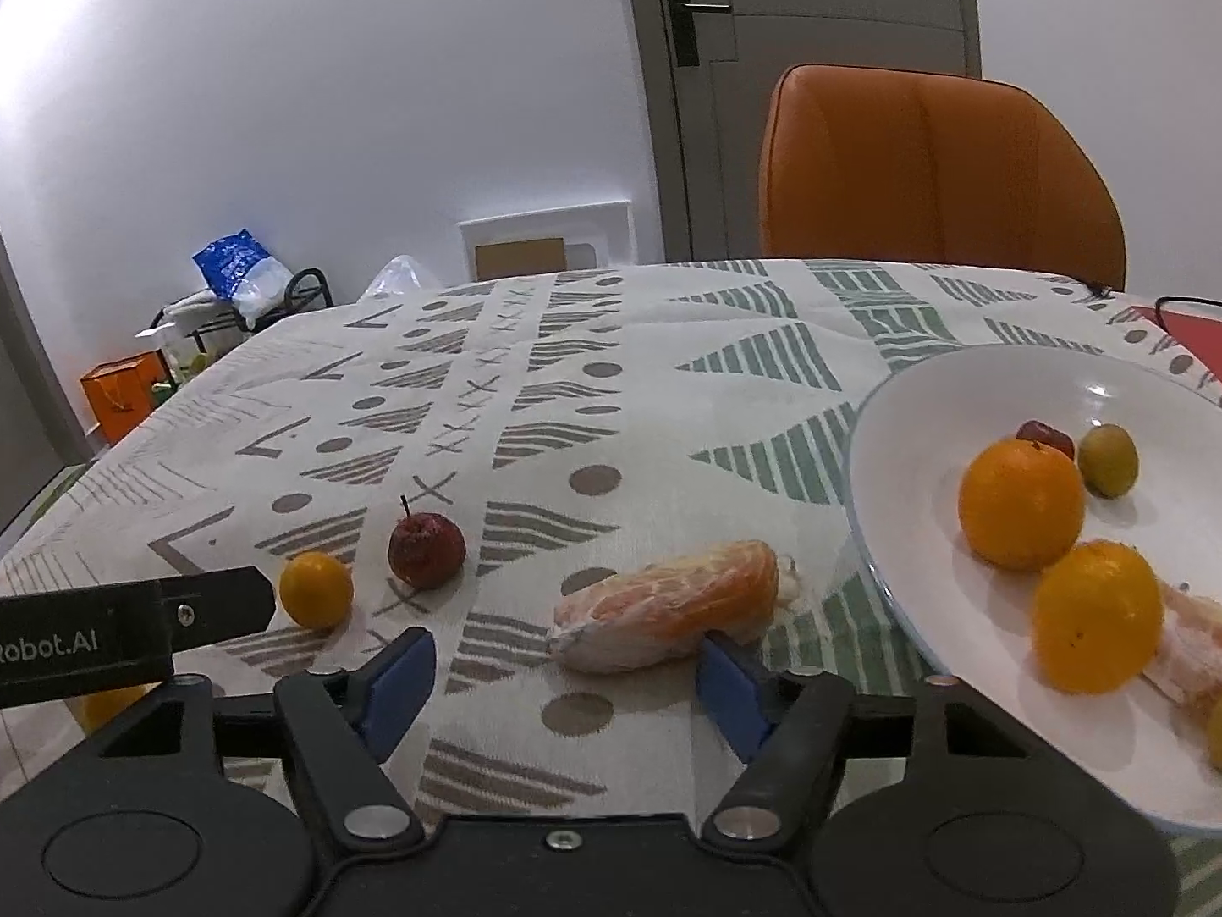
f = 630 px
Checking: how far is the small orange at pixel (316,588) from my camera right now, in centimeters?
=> About 19.5 centimeters
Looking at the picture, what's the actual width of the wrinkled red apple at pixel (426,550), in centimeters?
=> About 2.6 centimeters
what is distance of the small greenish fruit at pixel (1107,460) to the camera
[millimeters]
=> About 170 millimeters
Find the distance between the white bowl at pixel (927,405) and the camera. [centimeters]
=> About 19.7 centimeters
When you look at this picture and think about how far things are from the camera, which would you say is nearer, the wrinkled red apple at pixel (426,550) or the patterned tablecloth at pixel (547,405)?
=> The wrinkled red apple
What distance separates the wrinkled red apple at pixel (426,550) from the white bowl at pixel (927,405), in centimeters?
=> About 18.2 centimeters
